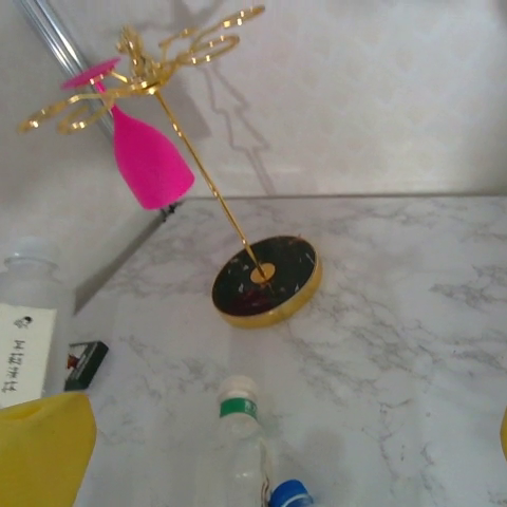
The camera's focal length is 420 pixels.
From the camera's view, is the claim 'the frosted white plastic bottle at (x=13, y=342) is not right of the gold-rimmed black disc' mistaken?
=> no
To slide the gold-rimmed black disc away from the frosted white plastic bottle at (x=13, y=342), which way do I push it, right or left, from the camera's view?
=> right
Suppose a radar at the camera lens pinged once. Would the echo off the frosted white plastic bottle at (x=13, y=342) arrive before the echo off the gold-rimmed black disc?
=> yes
